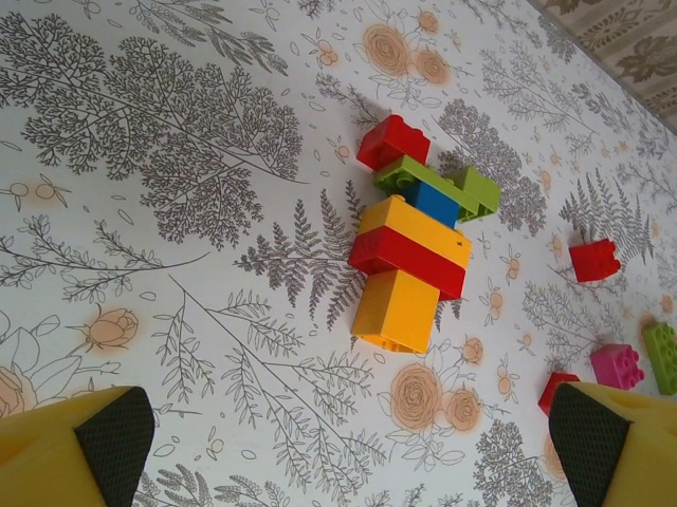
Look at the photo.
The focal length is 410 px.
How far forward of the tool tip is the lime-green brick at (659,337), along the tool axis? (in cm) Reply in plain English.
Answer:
Roughly 24.7 cm ahead of the tips.
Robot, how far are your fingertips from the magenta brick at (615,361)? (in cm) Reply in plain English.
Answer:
About 33.1 cm straight-line.
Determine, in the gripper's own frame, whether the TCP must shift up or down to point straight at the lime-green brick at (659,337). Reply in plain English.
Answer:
It's down in the gripper's frame.
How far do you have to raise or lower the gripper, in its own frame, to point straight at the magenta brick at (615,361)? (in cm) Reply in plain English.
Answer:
It's 15.3 cm down in the gripper's frame.
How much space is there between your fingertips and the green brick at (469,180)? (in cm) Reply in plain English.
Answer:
Something like 20.8 cm.
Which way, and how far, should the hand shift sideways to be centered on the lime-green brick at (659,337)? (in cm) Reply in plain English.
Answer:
30.0 cm right, approximately.
